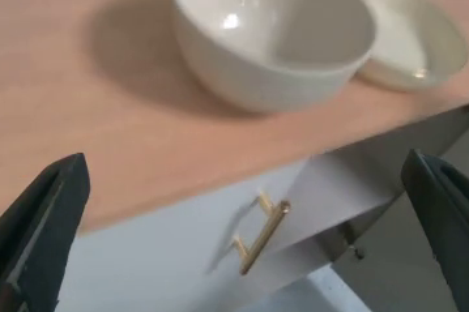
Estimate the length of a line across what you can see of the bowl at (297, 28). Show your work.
Actual size ≈ 13.5 cm
Edges: (175, 28), (375, 28)
Size in the image = 375 − 175 = 200 px
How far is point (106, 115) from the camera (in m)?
0.27
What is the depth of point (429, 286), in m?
0.81
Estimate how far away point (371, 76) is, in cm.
35.3
